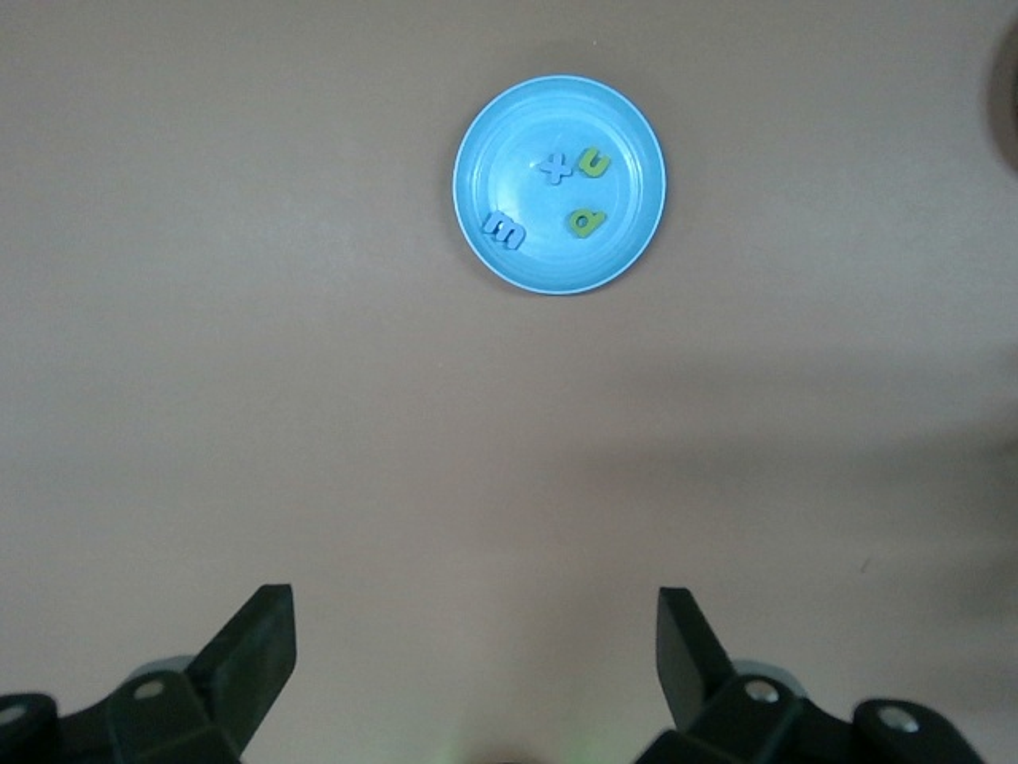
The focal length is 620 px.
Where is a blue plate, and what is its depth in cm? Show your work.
Pixel: (560, 163)
Edge pixels: (559, 75), (559, 293)
Span in pixels = 293 - 75 = 218 px
Real span ≈ 20.0 cm
Depth = focal length · real span / span in pixels = 620 · 20.0 / 218 = 56.9 cm
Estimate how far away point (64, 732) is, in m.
0.10
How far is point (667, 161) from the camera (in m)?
0.59
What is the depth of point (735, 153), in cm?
59.3
